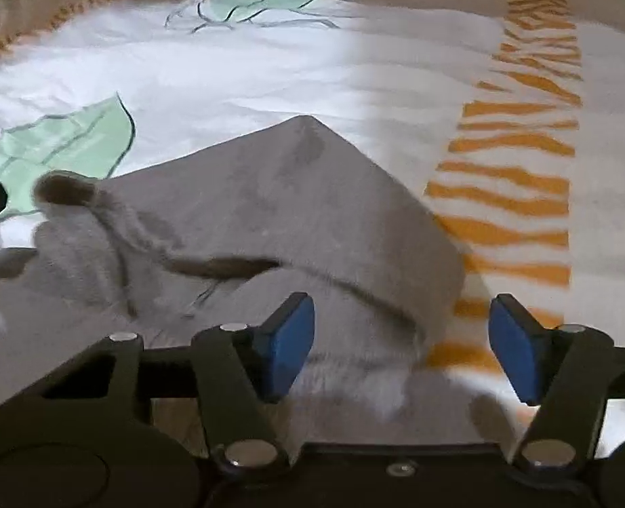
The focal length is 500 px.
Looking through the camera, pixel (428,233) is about 0.276 metres away.
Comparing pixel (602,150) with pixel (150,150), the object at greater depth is pixel (150,150).
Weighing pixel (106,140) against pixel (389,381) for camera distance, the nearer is pixel (389,381).
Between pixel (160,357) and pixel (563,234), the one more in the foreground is pixel (160,357).
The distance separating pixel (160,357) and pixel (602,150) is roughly 0.364 metres.
